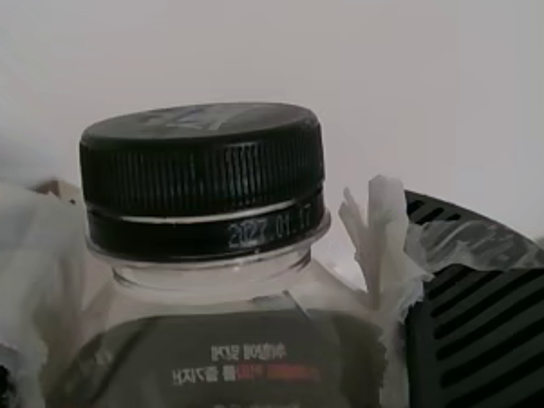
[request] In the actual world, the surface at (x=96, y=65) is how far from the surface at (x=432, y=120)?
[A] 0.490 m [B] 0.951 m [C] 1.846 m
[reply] [A]
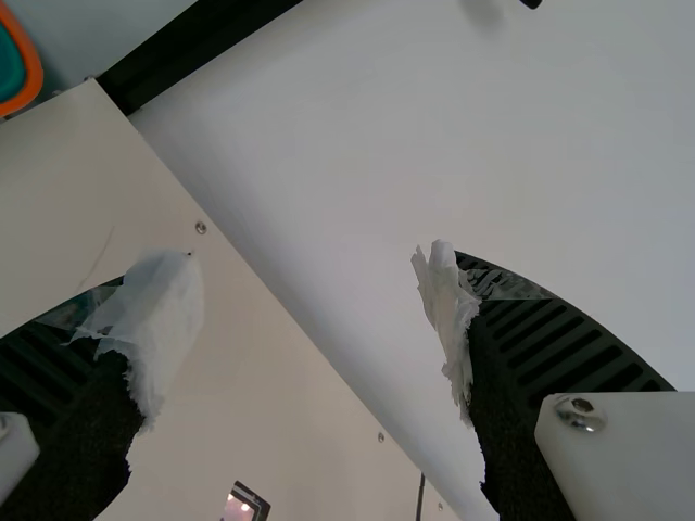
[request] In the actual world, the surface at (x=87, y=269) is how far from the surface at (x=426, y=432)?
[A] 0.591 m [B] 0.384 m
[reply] [A]
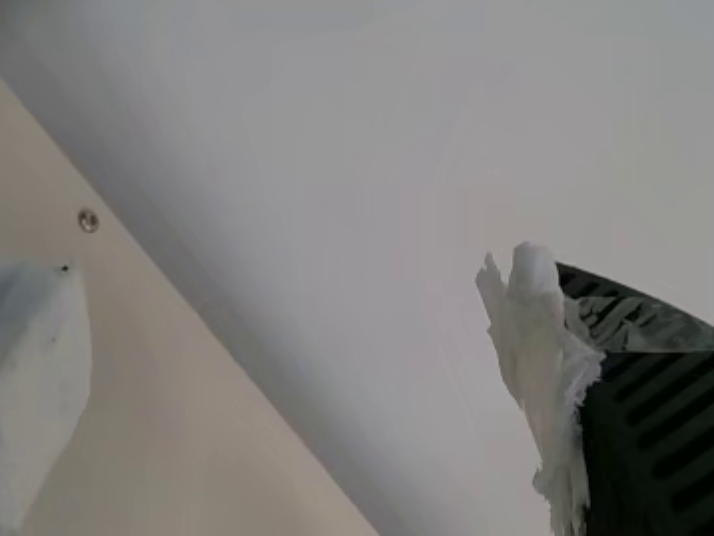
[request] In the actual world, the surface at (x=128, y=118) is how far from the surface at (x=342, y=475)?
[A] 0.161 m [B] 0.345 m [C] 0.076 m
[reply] [B]
